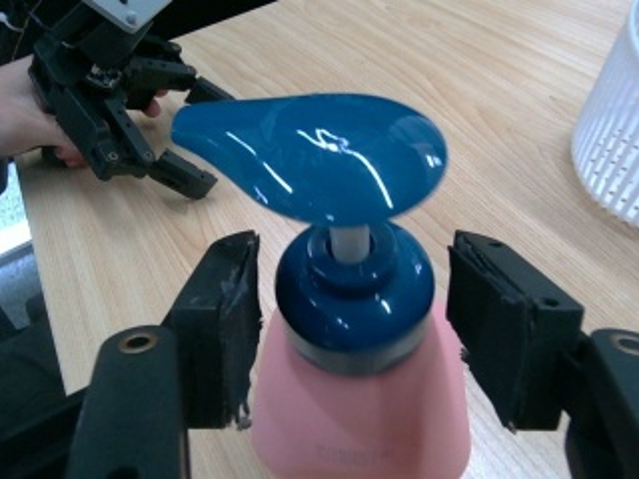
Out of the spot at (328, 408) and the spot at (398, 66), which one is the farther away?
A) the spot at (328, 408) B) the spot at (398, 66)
B
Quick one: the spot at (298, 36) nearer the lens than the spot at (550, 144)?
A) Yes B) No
B
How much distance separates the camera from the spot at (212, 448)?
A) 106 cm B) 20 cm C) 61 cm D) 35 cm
B
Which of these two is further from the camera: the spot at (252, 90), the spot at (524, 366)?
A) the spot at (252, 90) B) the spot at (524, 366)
A
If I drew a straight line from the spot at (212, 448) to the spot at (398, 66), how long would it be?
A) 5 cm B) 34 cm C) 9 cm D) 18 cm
B
